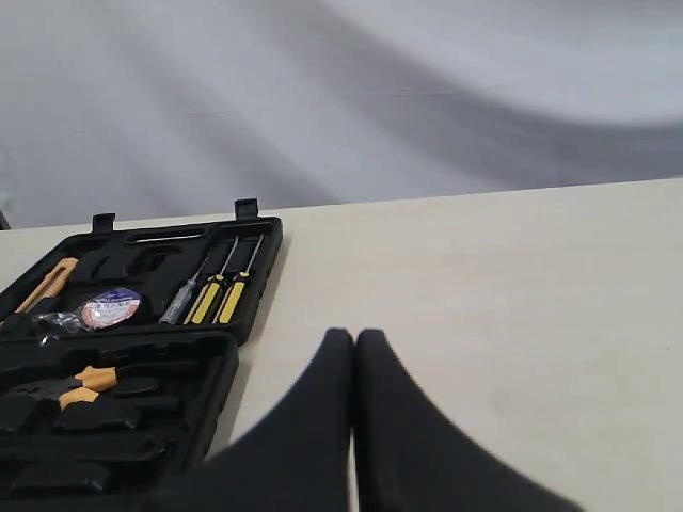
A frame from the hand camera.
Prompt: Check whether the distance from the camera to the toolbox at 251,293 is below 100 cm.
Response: Yes.

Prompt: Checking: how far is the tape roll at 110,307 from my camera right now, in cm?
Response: 46.7 cm from the camera.

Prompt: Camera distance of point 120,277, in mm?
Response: Somewhere near 547 mm.

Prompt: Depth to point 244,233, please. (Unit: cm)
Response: The camera is 59.4 cm from point 244,233.

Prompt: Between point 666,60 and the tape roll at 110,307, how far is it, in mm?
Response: Best guess: 794 mm.

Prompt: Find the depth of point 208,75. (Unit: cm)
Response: About 82.7 cm from the camera.

